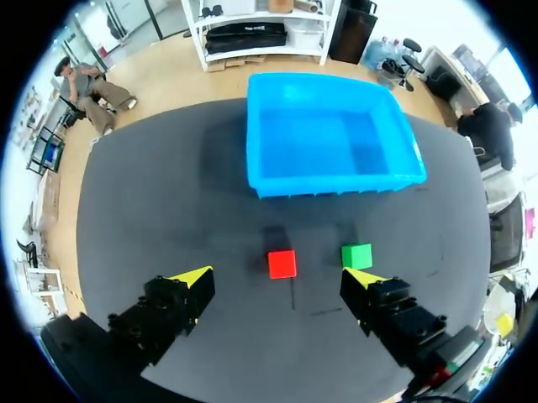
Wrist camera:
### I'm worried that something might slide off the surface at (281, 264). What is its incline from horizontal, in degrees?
1°

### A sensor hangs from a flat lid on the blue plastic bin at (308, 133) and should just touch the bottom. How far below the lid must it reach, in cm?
6.9 centimetres

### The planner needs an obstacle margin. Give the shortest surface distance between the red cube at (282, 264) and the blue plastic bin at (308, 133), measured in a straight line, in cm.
6.0 centimetres

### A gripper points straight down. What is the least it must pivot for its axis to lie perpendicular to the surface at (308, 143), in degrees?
2°

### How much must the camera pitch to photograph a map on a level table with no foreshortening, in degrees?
14°

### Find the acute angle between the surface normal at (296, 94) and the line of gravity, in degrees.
87°

